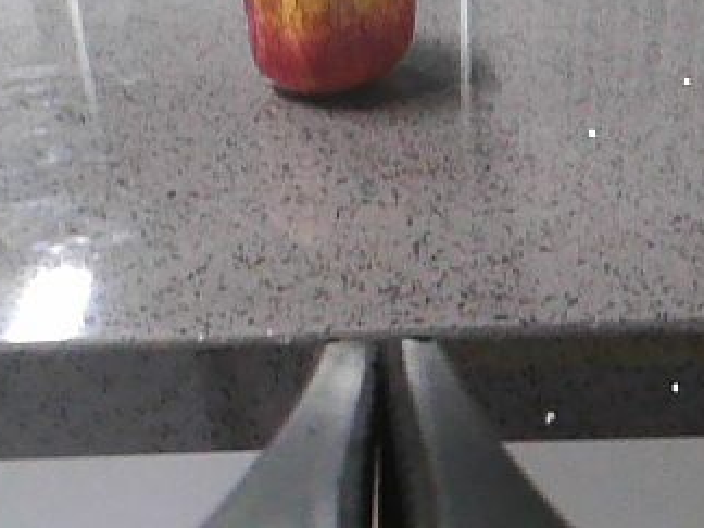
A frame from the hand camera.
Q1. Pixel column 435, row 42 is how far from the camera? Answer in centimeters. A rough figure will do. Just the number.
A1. 45

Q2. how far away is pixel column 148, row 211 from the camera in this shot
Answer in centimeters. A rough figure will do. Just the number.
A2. 35

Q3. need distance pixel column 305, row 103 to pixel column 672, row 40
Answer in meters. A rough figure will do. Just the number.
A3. 0.16

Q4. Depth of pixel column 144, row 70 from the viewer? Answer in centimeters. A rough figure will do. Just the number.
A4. 44

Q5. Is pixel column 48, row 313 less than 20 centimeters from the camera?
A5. Nope.

